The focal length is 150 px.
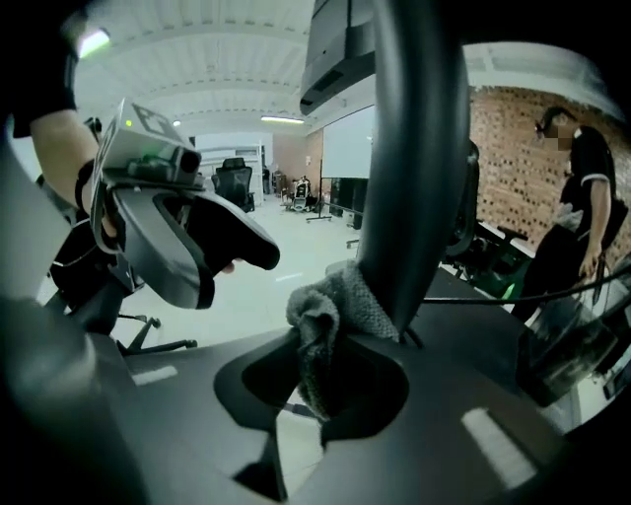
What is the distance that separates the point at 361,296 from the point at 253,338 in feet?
0.247

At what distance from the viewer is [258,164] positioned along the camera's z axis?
12.773 feet

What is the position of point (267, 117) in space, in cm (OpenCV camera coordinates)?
(-130.1, -358.9, 304.2)

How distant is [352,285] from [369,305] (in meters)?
0.018

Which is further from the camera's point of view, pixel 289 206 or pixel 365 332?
pixel 289 206

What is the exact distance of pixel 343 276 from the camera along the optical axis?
0.105 metres

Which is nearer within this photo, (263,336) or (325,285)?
(263,336)

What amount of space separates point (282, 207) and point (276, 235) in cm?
203.1

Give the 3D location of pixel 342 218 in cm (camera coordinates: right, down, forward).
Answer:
(57.2, -75.1, 318.9)

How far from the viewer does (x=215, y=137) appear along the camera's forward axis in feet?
10.917

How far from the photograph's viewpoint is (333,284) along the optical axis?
106 mm

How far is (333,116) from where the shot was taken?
3.062 m

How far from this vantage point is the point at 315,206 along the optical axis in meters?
3.824

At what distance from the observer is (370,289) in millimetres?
101

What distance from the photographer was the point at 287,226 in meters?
2.614

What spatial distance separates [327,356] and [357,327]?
0.028m

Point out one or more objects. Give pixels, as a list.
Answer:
- stand pole [415,148]

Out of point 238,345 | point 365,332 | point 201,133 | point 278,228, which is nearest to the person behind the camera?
point 238,345
